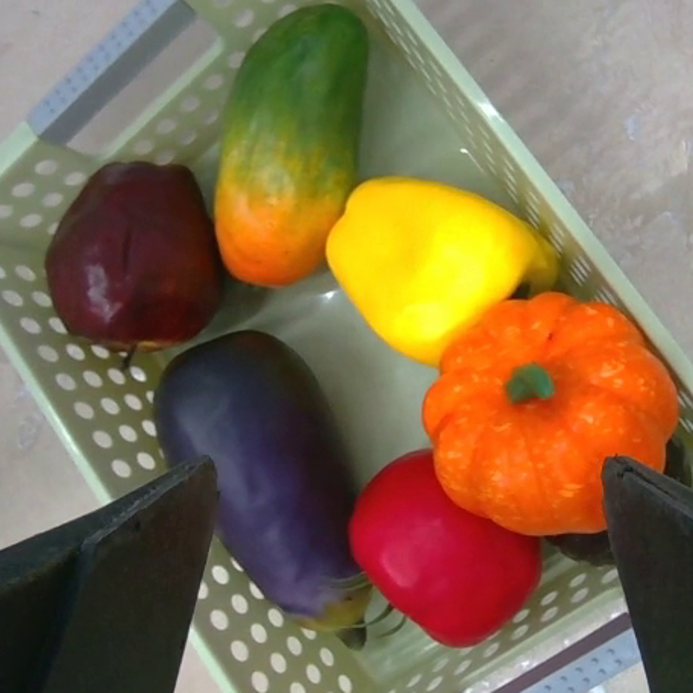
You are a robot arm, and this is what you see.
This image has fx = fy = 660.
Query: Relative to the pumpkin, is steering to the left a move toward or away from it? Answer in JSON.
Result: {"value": "away from"}
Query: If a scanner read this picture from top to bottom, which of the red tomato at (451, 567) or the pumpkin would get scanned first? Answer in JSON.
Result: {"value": "the pumpkin"}
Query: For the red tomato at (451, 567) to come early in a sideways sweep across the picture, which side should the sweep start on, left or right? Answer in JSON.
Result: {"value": "right"}
